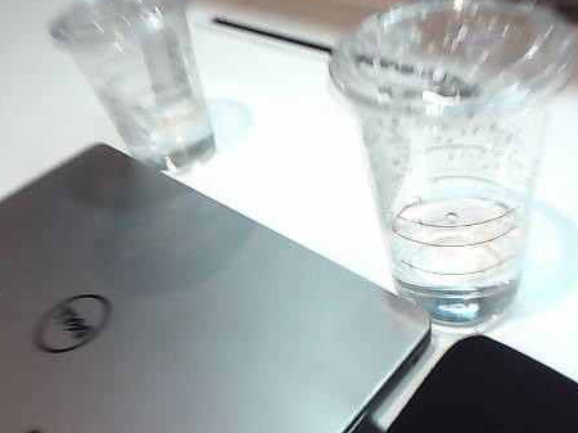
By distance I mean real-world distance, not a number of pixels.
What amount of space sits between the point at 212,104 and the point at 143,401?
32.5 cm

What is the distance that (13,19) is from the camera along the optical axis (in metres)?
0.846

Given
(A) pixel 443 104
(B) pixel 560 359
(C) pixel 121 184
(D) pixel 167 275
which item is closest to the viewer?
(A) pixel 443 104

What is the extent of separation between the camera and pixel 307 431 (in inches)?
9.85

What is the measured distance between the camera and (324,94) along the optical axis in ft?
1.700

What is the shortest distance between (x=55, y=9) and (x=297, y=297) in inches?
27.91

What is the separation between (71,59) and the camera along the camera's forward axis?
690mm

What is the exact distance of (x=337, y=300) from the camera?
0.999ft

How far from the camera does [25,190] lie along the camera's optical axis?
460 millimetres

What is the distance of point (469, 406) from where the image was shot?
0.258m

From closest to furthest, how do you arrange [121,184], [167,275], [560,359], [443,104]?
[443,104] → [560,359] → [167,275] → [121,184]

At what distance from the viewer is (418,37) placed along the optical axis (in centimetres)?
24.0

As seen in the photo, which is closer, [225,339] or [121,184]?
[225,339]

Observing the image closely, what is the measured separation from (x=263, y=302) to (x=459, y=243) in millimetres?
112

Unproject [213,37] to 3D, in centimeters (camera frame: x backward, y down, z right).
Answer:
(-66.2, -19.9, -8.3)

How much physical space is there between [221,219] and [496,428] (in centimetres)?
20.8

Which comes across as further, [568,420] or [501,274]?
[501,274]

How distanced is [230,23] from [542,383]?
0.552 m

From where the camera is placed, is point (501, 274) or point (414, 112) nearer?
point (414, 112)

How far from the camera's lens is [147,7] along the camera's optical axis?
405 mm

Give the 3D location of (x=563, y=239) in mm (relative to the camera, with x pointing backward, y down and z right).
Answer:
(-330, 13, 159)

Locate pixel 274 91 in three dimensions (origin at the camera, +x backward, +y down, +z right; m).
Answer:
(-0.539, -0.114, -0.013)

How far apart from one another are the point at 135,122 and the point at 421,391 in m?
0.279
